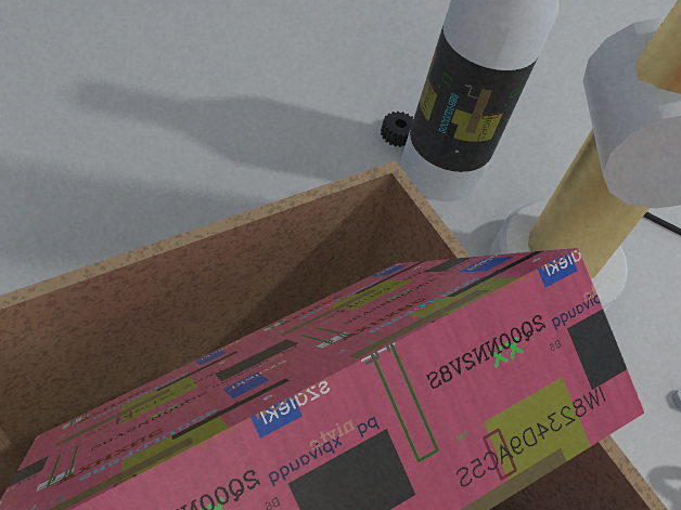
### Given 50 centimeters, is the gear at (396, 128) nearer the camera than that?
No

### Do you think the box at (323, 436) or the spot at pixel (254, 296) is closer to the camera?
The box at (323, 436)

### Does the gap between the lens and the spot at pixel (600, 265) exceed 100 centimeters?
No

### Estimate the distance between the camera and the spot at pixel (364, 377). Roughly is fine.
21 centimeters

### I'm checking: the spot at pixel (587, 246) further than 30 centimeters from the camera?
Yes

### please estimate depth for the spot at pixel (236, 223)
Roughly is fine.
37 centimeters

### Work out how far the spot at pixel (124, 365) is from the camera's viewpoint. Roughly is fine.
42 centimeters

